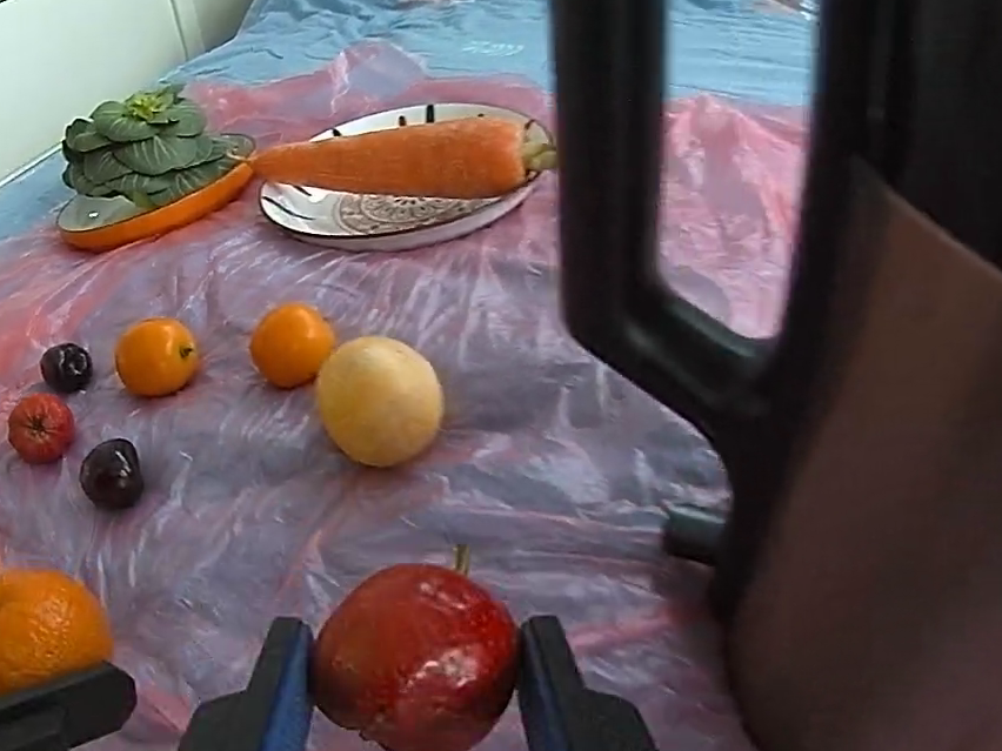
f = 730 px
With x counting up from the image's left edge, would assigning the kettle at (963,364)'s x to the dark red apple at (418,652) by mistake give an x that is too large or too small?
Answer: too large
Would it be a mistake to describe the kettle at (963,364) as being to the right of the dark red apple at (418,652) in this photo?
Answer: no
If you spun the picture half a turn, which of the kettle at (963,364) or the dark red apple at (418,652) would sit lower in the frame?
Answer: the kettle
